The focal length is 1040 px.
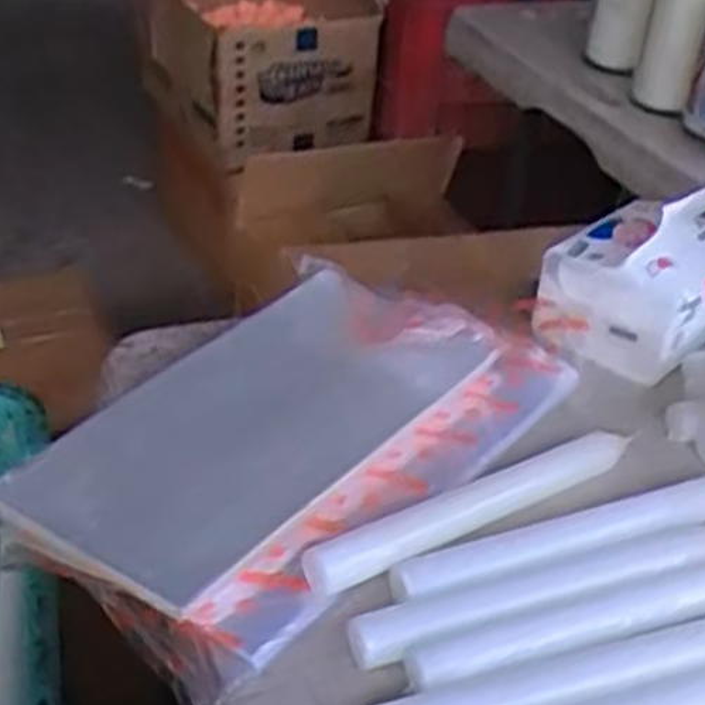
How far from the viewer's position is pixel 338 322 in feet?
1.956

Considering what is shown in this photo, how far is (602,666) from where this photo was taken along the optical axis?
416mm

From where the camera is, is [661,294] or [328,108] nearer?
[661,294]

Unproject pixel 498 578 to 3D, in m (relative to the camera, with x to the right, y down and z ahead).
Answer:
(0.064, 0.099, 0.450)

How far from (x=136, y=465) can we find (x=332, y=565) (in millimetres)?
116

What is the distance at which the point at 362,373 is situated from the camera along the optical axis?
56.3 cm

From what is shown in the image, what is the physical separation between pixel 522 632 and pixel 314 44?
1.522m

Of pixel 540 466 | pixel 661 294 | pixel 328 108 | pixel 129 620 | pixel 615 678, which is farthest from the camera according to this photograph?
pixel 328 108

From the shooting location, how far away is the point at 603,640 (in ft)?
1.401

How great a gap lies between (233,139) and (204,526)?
57.47 inches

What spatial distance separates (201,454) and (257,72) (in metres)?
1.402

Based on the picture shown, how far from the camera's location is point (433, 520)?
0.475m

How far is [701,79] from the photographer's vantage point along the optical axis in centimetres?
94.9

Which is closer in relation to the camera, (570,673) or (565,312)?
(570,673)

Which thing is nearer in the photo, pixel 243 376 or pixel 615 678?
pixel 615 678

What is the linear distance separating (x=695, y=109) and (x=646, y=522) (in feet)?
1.918

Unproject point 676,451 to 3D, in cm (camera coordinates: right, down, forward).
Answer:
(17.9, 5.5, 56.7)

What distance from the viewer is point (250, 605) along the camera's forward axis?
444mm

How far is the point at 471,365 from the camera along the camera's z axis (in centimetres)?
58.0

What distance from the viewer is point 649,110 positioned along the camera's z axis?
1007mm

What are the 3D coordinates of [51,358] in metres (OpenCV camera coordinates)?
(-0.394, 0.009, 1.398)

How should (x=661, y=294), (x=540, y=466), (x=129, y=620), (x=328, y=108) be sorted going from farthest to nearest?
(x=328, y=108), (x=661, y=294), (x=540, y=466), (x=129, y=620)

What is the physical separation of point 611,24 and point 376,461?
0.715 metres
